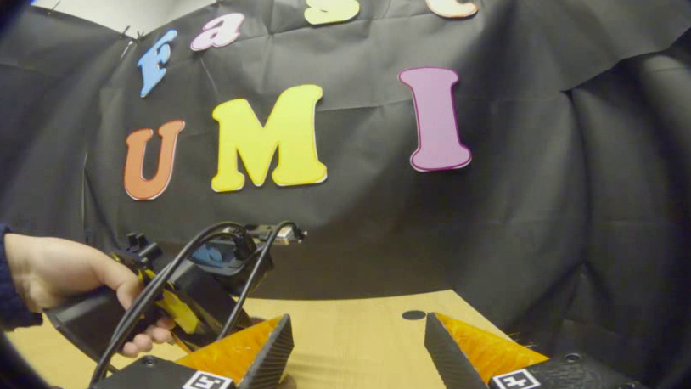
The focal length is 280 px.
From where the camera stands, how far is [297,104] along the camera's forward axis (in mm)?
729

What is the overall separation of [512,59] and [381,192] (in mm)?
592

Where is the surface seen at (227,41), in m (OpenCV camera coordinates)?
(-0.463, -0.663, 0.817)

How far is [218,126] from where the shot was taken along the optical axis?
77.7cm

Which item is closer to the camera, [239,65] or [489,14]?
[489,14]

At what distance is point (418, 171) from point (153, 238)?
34.49 inches

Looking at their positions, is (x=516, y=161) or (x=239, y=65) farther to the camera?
(x=239, y=65)

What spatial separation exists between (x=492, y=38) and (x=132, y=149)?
1.35 m

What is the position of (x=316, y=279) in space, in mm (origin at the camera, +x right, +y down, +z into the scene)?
(-81, 261, 703)

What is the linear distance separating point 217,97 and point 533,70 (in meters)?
1.00

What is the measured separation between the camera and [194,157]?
2.563ft

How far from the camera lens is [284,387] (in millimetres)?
302

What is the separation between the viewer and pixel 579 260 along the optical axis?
54.4 cm

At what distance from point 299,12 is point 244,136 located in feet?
1.88

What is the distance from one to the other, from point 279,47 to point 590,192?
108.9 centimetres

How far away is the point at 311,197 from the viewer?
2.302 feet

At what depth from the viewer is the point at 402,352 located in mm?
400

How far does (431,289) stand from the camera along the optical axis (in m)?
0.67

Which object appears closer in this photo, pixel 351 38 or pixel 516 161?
pixel 516 161

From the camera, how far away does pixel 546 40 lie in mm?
530

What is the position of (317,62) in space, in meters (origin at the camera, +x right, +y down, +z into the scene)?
(-0.092, -0.459, 0.746)
